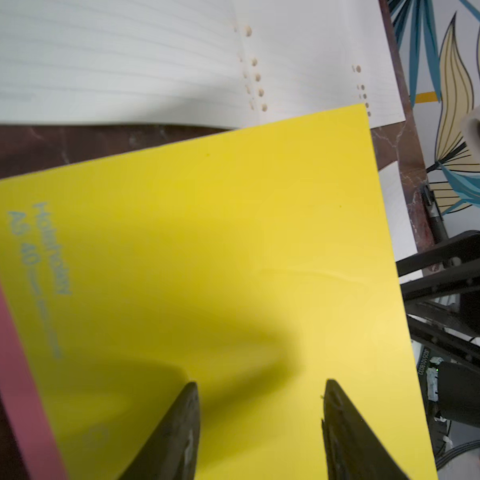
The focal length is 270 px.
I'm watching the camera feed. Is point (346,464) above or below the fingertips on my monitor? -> Below.
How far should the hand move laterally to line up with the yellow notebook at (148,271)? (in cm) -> Left by 3.8 cm.
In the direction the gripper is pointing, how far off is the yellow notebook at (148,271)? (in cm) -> Around 1.3 cm.
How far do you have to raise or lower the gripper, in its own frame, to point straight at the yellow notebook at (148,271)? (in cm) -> Up by 3.9 cm.
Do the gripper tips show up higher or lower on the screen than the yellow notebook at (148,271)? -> Lower.
